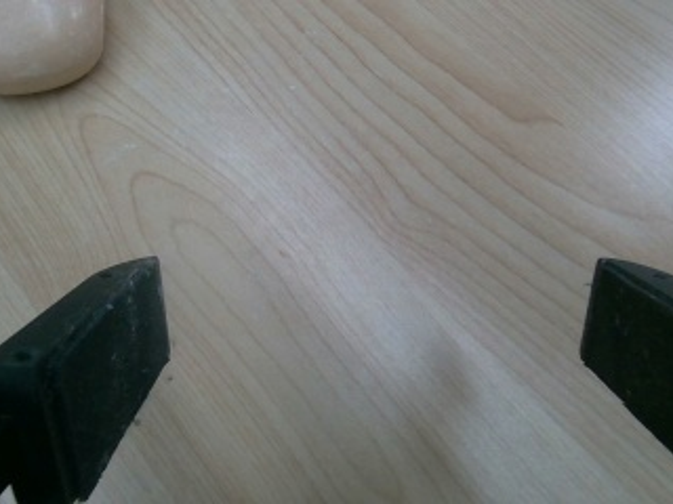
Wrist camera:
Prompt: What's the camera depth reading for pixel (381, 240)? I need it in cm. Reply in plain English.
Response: From where the picture was taken, pixel (381, 240) is about 14.7 cm away.

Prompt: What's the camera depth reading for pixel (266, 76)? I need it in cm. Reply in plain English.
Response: From where the picture was taken, pixel (266, 76) is about 16.7 cm away.

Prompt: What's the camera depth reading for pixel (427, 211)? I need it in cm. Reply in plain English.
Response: From where the picture was taken, pixel (427, 211) is about 15.2 cm away.

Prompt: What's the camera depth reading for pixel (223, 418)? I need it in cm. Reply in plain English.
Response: From where the picture was taken, pixel (223, 418) is about 12.5 cm away.

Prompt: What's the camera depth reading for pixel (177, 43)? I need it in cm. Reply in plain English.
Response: From where the picture was taken, pixel (177, 43) is about 16.9 cm away.

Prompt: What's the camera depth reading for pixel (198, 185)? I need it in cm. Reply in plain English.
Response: From where the picture was taken, pixel (198, 185) is about 14.9 cm away.

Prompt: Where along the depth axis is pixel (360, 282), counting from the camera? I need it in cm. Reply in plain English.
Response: Pixel (360, 282) sits 14.1 cm from the camera.

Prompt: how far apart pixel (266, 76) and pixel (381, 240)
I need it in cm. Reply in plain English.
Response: Measured point to point, pixel (266, 76) and pixel (381, 240) are 7.5 cm apart.

